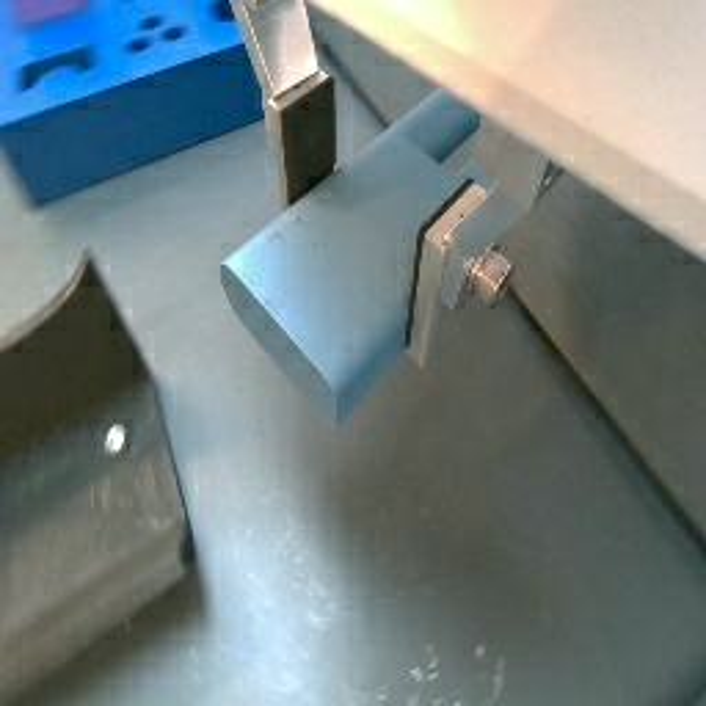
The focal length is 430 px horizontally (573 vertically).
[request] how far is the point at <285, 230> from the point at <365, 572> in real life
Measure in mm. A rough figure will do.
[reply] 122mm or so.
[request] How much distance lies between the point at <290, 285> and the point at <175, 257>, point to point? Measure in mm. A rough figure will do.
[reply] About 191mm apart.
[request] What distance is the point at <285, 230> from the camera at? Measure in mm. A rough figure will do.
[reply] Somewhere near 140mm.
